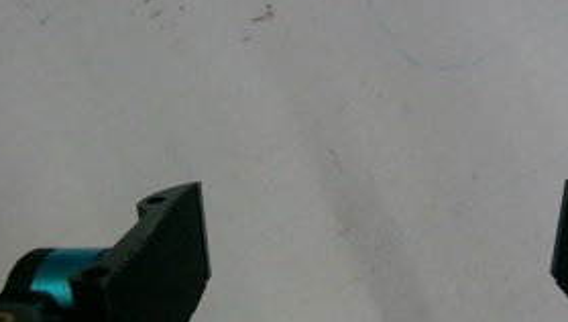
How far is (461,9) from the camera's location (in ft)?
0.828

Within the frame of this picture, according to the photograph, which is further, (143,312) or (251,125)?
(251,125)

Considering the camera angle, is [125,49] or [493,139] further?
[125,49]

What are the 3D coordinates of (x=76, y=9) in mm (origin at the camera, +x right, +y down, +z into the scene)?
(-123, -91, 283)

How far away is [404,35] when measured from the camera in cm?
25.4

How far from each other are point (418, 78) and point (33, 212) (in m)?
0.231

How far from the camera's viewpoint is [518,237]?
22.5 cm

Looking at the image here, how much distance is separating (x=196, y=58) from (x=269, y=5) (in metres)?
0.053

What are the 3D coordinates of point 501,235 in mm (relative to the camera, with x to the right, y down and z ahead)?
(118, 40, 226)

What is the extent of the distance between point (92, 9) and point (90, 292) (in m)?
0.258

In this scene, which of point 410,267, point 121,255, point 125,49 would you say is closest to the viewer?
point 121,255

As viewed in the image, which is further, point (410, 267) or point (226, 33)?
point (226, 33)

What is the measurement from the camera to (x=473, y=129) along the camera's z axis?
0.239m

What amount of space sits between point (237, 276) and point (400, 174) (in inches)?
4.13

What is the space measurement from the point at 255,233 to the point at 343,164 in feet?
0.201

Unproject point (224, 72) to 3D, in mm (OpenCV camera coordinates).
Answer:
(-33, -51, 263)

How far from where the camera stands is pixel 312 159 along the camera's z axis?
0.247 meters

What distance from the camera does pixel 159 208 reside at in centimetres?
8.8

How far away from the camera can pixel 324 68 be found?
0.840 ft

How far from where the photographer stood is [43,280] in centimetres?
7.6

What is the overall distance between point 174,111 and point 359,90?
0.107 m

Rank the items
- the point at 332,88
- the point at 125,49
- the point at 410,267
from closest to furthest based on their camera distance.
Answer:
the point at 410,267 < the point at 332,88 < the point at 125,49

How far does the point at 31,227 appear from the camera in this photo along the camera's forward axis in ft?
0.858
